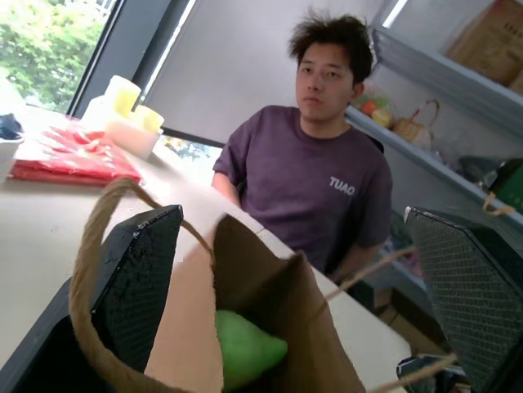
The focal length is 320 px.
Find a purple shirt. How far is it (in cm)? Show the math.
Pixel: (306, 180)
Opposite edges: (244, 122), (385, 238)
Apparent size = √((385 − 244)² + (238 − 122)²) = 183 px
Physical size ≈ 55.7 cm
Depth = focal length × physical size / apparent size = 320 × 55.7 / 183 = 97.4 cm
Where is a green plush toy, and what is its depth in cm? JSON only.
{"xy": [251, 351], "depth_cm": 24.0}
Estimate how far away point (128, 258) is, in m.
0.066
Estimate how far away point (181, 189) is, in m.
0.664
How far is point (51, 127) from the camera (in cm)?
49.7
